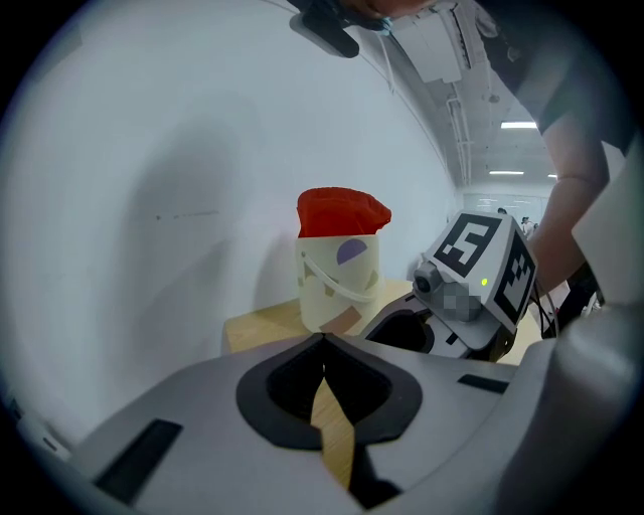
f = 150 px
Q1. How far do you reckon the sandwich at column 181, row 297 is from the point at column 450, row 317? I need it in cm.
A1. not in frame

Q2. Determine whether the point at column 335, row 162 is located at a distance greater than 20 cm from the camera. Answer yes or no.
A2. yes

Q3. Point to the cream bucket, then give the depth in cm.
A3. column 337, row 282, 25.1 cm

